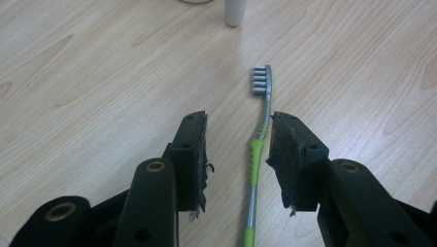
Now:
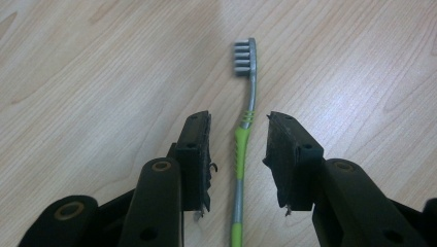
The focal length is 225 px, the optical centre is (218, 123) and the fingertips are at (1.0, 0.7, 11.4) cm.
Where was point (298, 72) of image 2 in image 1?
[307, 96]
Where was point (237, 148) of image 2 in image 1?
[252, 157]
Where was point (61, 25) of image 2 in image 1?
[107, 46]
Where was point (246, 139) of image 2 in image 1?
[261, 150]
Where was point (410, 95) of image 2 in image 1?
[406, 121]
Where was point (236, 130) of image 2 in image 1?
[252, 141]
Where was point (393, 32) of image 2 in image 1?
[387, 68]
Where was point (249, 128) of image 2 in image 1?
[264, 139]
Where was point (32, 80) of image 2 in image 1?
[76, 89]
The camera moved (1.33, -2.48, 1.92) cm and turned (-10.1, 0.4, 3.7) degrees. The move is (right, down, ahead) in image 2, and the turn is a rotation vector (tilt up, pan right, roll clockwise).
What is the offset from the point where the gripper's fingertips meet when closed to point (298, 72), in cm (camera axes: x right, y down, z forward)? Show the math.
Same point in image 1: (307, 96)
Lens distortion: small
With the camera's turn undone = (307, 96) rotated by (10.1, -0.4, -3.7) degrees = (305, 49)
Disparity in y = 49 − 72 = -23 px
Pixels from centre = 49 − 123 = -74 px
Depth = (focal length × move down − pixels from centre × move ahead) / disparity = (225 × (-2.48) − (-74) × 1.92) / (-23) = (-558 − (-142.08)) / (-23) = -415.92 / (-23) = 18.1 cm
Right of the camera = (x − centre x) × depth / focal length = (298 − 218) × 18.1 / 225 = 6.4 cm
Down from the camera = (y − centre y) × depth / focal length = (72 − 123) × 18.1 / 225 = -4.1 cm
From the fingertips = (right, down, depth) − fingertips = (6.4, -4.1, 18.1) − (1.0, 0.7, 11.4) = (5.4, -4.8, 6.7) cm
Would closing now pinch that exact spot? no
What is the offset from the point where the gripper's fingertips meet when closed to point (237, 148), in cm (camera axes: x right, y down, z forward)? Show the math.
Same point in image 1: (252, 157)
Lens distortion: small
With the camera's turn undone = (252, 157) rotated by (10.1, -0.4, -3.7) degrees = (251, 115)
Disparity in y = 115 − 148 = -33 px
Pixels from centre = 115 − 123 = -8 px
Depth = (focal length × move down − pixels from centre × move ahead) / disparity = (225 × (-2.48) − (-8) × 1.92) / (-33) = (-558 − (-15.36)) / (-33) = -542.64 / (-33) = 16.4 cm
Right of the camera = (x − centre x) × depth / focal length = (237 − 218) × 16.4 / 225 = 1.4 cm
Down from the camera = (y − centre y) × depth / focal length = (148 − 123) × 16.4 / 225 = 1.8 cm
From the fingertips = (right, down, depth) − fingertips = (1.4, 1.8, 16.4) − (1.0, 0.7, 11.4) = (0.4, 1.1, 5.0) cm
Would closing now pinch that exact spot? no
